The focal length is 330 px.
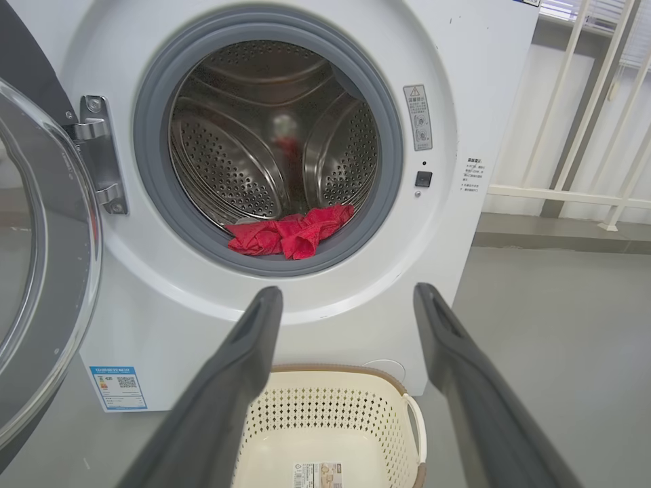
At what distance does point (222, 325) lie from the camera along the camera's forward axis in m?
0.51

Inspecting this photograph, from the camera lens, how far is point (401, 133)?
0.42 metres

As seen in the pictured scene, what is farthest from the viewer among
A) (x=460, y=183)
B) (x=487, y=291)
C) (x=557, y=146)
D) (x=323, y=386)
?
(x=557, y=146)

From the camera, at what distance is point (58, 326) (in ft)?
0.93

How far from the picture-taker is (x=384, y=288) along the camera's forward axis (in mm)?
510

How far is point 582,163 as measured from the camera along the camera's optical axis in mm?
1368

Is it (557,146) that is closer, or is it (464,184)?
(464,184)

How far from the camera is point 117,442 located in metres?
0.57

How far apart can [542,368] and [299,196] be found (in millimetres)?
718

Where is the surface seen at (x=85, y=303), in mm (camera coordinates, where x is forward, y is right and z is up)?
(288, -199, -49)

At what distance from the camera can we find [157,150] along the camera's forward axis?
15.93 inches

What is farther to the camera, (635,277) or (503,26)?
(635,277)

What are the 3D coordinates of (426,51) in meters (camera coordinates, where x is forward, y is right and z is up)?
(0.368, 0.117, 0.226)

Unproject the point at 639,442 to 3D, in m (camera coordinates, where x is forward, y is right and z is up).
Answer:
(0.579, 0.622, -0.398)

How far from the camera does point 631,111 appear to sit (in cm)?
123.7

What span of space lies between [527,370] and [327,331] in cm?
53.9

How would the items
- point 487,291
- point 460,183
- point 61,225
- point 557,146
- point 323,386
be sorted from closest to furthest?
point 61,225 < point 460,183 < point 323,386 < point 487,291 < point 557,146

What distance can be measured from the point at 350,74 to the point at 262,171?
0.44 metres

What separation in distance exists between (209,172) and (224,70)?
0.735 ft

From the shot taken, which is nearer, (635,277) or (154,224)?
(154,224)

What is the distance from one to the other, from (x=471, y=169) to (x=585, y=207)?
60.26 inches

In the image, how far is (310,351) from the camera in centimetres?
55.7

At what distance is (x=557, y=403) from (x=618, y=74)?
4.342 ft
